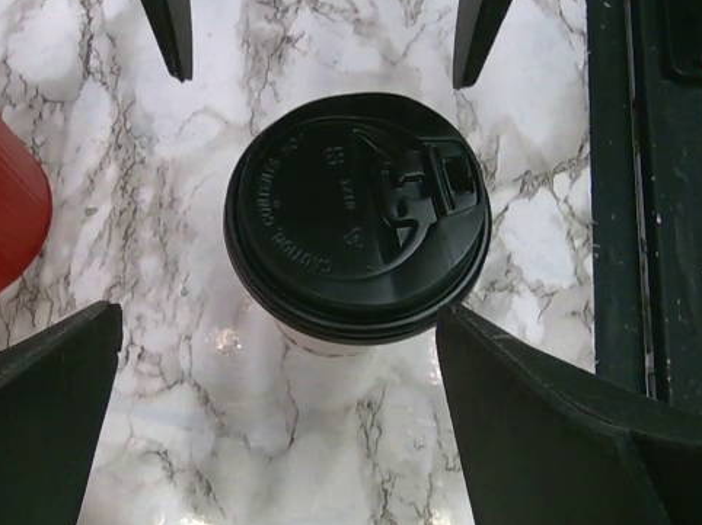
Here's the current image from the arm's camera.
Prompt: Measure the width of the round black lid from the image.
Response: 8 cm

